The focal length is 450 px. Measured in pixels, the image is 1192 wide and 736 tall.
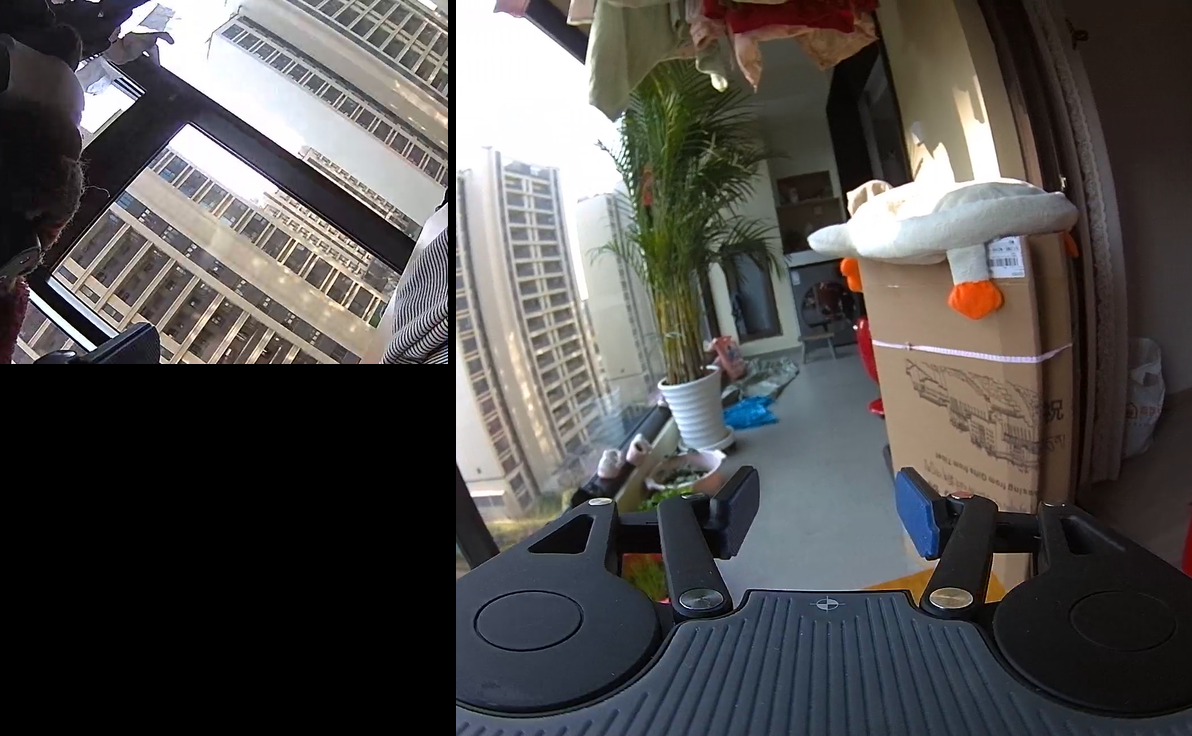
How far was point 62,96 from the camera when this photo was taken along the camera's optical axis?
0.175 meters

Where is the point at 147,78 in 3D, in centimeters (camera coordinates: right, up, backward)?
(-23.6, 30.9, -130.5)

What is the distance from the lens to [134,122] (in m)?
1.263

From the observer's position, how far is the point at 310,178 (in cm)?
124.8

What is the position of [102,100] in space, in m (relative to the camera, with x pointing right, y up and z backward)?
(-0.388, 0.258, -1.360)

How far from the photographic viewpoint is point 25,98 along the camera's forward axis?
162 millimetres

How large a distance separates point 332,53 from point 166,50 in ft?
6.698

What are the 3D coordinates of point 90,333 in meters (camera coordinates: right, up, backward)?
(-0.324, -0.344, -0.980)

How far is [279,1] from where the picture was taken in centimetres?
314.5

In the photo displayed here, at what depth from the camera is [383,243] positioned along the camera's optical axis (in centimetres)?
120.0

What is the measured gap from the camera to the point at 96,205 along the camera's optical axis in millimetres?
1147

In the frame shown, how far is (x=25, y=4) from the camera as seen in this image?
0.566 feet

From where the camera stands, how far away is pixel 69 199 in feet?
0.554
